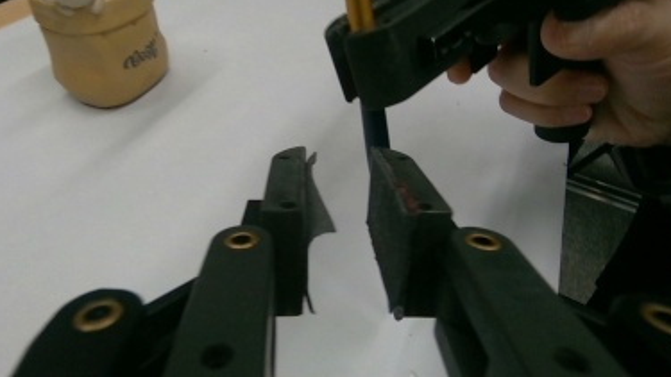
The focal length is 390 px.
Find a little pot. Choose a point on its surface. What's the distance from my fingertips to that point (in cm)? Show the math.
Where the fingertips would meet: at (334, 188), depth ≈ 11.4 cm
Little pot: at (104, 33), depth ≈ 25.6 cm
Forward = object depth - fingertip depth = 25.6 - 11.4 = 14.2 cm
Right of the fingertips ≈ -14.0 cm
Down from the fingertips ≈ -9.4 cm
Straight-line distance = sqrt(forward^2 + right^2 + down^2) = sqrt(14.2^2 + (-14.0)^2 + (-9.4)^2) = 22.0 cm
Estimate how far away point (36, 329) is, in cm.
18.4
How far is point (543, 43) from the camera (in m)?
0.148
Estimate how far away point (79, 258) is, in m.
0.211
